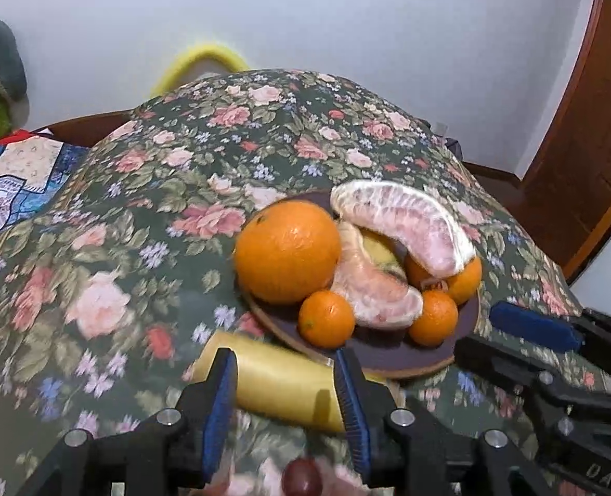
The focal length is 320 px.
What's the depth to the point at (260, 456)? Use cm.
13.8 centimetres
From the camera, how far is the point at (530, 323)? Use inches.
5.5 inches
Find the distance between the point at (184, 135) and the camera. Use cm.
43.2 centimetres
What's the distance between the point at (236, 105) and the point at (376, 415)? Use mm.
512 millimetres
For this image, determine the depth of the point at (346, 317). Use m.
0.176 metres
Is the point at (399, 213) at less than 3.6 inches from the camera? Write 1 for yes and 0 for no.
0
